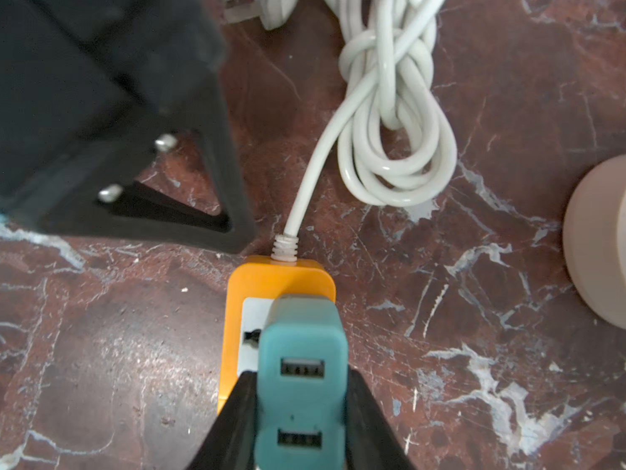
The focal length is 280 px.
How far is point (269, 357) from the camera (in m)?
0.080
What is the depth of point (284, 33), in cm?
16.9
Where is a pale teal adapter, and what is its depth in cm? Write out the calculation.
Location: (302, 376)
Edges: (257, 381), (346, 385)
Size in pixels = √((346 − 257)² + (385 − 381)²) = 89 px
Real size ≈ 2.5 cm
Depth = focal length × real size ÷ size in pixels = 280 × 2.5 ÷ 89 = 7.9 cm
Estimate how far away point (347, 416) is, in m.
0.080
